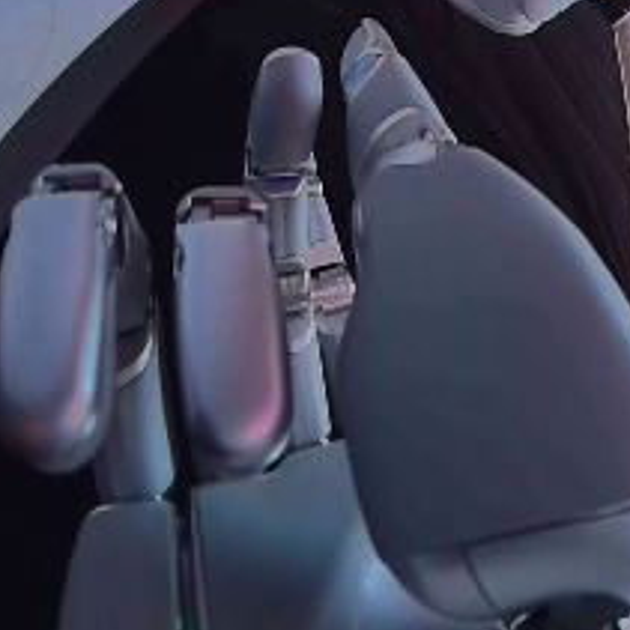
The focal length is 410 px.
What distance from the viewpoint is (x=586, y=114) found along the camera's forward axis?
1.390m

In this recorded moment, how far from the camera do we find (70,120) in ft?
0.942

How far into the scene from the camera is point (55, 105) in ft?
0.822

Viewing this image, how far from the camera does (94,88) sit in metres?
0.292

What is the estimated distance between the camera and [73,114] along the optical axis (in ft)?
0.937

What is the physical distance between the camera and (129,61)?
1.062ft
